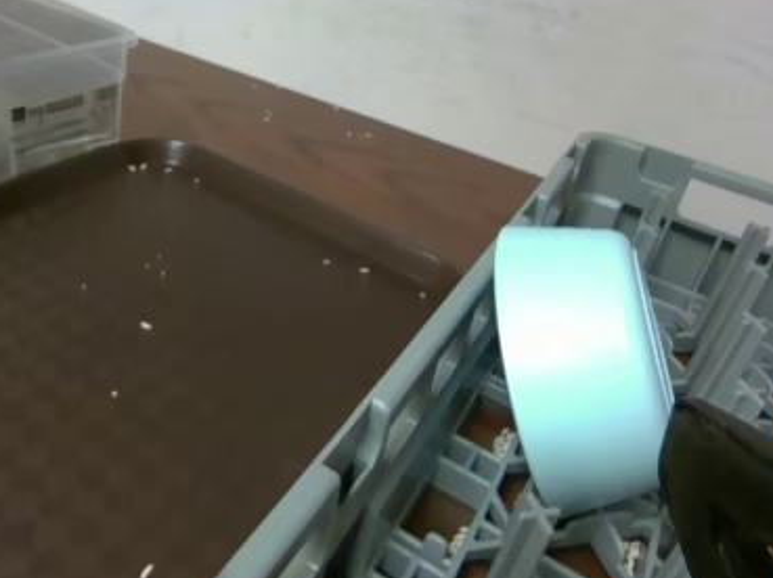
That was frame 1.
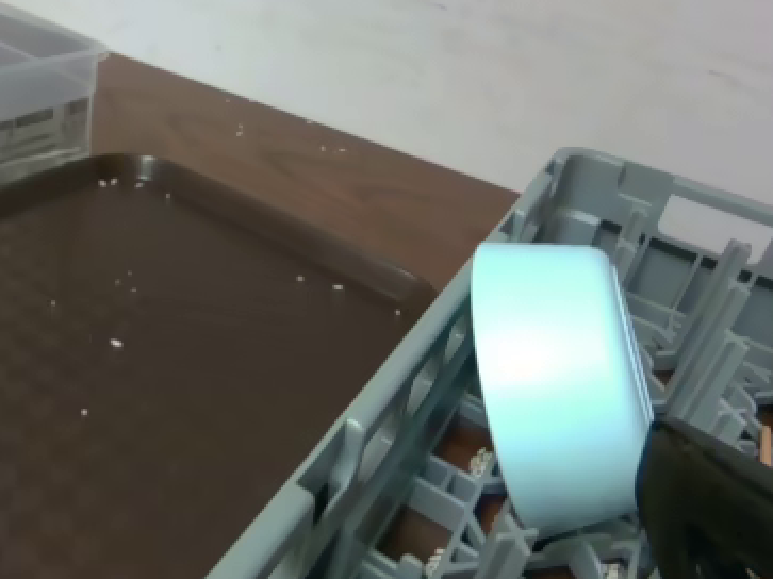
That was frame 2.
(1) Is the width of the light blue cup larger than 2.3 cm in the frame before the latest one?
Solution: Yep
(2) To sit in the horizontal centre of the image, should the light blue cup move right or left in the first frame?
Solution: Left
